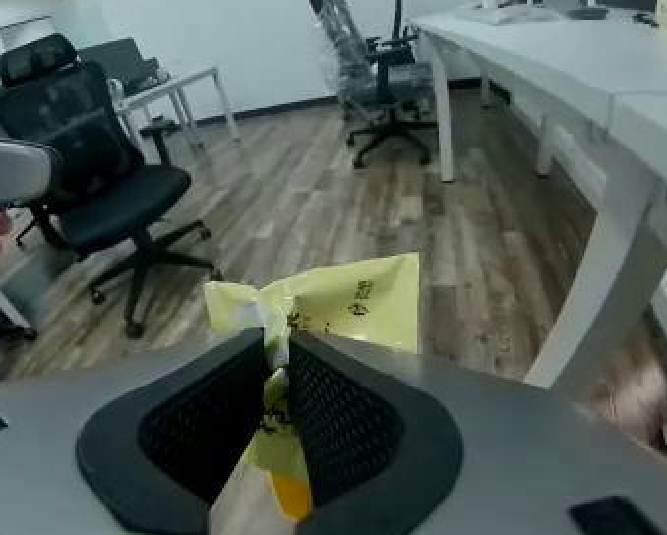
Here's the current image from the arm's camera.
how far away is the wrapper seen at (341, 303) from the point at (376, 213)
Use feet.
4.2 ft

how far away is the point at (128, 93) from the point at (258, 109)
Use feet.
5.1 ft

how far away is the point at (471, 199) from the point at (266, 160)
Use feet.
4.7 ft

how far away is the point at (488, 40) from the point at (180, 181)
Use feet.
3.3 ft

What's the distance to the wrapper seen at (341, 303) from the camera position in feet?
0.4 ft

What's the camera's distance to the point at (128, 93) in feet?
5.3 ft

